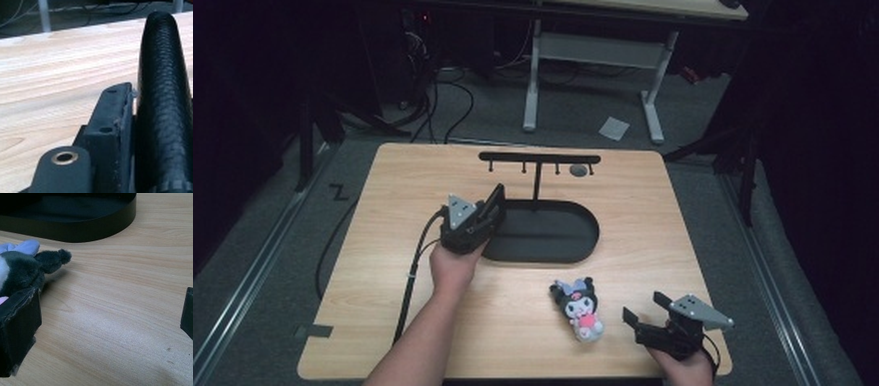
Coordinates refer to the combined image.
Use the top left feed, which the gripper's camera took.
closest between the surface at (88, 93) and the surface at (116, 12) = the surface at (88, 93)
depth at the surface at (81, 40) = 37.7 centimeters
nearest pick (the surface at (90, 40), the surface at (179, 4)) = the surface at (90, 40)
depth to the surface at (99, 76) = 31.6 centimeters
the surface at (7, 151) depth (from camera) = 24.2 centimeters
